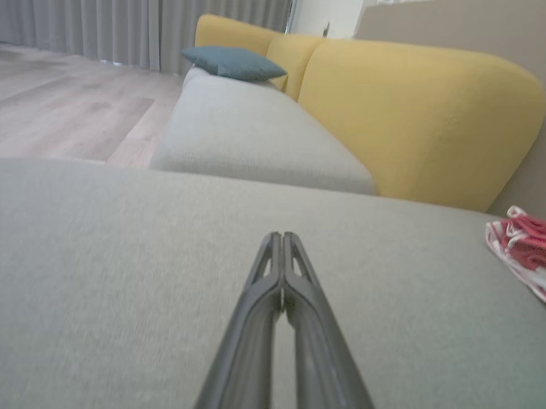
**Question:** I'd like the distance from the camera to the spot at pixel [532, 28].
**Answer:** approx. 72.4 cm

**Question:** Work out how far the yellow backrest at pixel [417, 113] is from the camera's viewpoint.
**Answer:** approx. 68.0 cm

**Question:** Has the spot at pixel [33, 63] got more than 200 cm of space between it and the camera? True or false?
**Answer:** true

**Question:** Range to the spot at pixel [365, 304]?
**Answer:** approx. 26.0 cm

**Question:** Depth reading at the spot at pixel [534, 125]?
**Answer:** approx. 63.3 cm

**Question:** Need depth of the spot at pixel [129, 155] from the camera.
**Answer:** approx. 127.1 cm

